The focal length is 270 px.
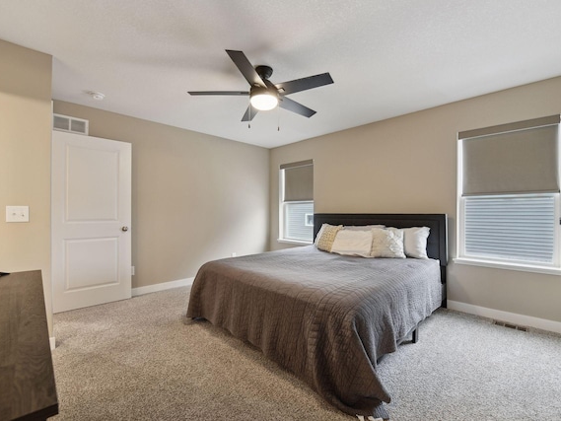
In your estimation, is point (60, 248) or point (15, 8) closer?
point (15, 8)

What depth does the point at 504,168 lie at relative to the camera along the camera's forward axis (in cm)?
278

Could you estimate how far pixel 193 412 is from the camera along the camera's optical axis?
5.29 ft

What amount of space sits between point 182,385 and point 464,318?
278 cm

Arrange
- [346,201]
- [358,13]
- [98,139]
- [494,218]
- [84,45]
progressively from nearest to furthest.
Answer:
1. [358,13]
2. [84,45]
3. [494,218]
4. [98,139]
5. [346,201]

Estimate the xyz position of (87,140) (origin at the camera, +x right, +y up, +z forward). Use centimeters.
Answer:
(-227, 82, 334)

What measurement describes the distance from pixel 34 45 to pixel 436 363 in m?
4.02

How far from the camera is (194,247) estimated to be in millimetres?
4428

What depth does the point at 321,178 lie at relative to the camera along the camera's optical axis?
455 centimetres

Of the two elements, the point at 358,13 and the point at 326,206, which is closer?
the point at 358,13

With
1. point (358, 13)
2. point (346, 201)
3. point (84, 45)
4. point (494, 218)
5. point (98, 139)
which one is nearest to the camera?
point (358, 13)

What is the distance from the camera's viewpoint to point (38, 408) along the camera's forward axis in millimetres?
496

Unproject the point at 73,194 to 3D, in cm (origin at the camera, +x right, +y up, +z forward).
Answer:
(-238, 18, 329)

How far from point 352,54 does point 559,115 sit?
2.08 m

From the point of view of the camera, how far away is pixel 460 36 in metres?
1.98

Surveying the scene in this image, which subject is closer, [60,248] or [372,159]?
[60,248]

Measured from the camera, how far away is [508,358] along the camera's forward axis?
2065mm

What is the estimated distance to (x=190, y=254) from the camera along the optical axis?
438 cm

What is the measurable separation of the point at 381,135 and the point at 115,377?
3831 mm

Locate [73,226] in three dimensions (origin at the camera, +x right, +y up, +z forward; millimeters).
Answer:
(-2387, -183, 3292)

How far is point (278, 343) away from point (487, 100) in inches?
128

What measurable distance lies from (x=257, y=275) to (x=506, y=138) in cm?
291

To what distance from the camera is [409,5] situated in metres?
1.71
